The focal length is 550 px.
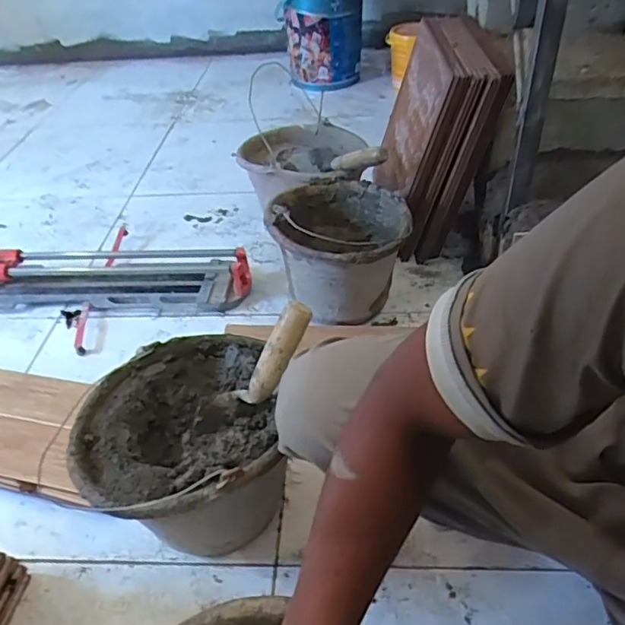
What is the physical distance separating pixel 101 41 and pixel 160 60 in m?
0.25

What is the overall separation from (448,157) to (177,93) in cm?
148.7

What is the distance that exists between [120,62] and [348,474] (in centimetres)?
259.6

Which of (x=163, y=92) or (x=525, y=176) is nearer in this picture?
(x=525, y=176)

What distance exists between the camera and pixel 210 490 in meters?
0.58

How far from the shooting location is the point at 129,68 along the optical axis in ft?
8.06

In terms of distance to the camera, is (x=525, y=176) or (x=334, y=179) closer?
(x=525, y=176)

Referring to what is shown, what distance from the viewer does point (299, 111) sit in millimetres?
1979

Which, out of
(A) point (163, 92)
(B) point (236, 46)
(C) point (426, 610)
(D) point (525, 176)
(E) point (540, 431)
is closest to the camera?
(E) point (540, 431)

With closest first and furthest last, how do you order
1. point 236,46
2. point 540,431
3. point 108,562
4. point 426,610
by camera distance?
point 540,431
point 426,610
point 108,562
point 236,46

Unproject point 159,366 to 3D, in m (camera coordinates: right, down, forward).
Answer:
(-0.210, 0.073, 0.758)

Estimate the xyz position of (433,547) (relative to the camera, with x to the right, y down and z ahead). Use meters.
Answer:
(0.159, 0.310, 0.728)

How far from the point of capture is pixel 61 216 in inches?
58.21

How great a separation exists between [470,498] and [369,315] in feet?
1.90

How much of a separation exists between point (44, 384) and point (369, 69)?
5.981 ft

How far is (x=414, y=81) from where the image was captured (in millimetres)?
1254

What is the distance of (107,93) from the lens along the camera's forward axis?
7.301ft

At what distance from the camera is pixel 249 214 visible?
55.37 inches

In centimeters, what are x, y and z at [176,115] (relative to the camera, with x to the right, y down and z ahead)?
(-46.9, -67.9, 191.3)

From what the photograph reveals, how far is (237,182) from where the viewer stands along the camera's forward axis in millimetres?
1536

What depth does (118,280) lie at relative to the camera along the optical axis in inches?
46.02

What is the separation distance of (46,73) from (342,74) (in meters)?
1.27

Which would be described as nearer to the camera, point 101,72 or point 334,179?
point 334,179
